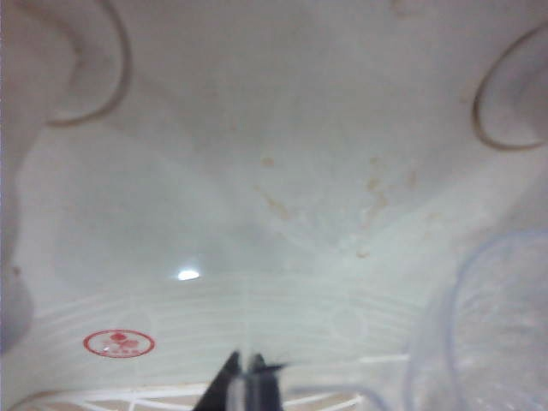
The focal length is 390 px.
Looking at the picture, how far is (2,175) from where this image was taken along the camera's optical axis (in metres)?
0.087

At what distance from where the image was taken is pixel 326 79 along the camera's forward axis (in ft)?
0.253

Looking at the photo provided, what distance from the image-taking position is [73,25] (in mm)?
65

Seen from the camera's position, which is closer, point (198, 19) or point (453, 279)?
point (198, 19)

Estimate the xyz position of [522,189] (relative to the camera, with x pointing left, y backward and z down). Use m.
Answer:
(-0.066, -0.107, -0.005)

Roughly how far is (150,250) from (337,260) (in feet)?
0.188

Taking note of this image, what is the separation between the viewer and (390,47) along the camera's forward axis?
0.241 feet

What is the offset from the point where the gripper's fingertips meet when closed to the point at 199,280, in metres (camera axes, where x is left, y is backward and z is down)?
(0.017, -0.031, -0.014)

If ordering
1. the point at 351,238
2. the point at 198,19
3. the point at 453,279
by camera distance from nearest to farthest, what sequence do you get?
the point at 198,19, the point at 351,238, the point at 453,279

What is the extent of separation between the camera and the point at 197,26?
2.65 inches

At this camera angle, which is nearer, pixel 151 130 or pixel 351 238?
pixel 151 130

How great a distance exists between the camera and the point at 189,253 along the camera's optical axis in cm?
11.5

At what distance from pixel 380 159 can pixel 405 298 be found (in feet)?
0.242

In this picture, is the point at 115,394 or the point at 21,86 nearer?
the point at 21,86

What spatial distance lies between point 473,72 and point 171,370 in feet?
0.547

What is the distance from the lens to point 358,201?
0.105 metres

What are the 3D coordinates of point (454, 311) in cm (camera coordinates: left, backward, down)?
(-7.0, -15.9, 4.2)

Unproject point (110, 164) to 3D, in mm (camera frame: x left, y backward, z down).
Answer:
(39, -88, -9)

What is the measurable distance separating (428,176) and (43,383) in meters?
0.187

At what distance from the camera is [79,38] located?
0.220 ft

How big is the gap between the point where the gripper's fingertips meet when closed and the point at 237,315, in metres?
0.051

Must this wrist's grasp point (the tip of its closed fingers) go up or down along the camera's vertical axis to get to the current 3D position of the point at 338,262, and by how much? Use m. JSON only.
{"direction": "up", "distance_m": 0.020}

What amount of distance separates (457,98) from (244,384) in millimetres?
76

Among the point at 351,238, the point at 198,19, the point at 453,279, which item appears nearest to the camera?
the point at 198,19

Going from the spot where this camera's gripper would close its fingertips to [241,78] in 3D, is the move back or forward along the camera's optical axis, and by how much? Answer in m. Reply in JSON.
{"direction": "back", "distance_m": 0.020}

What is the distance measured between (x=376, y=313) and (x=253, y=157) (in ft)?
0.311

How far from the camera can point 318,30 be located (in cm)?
7.0
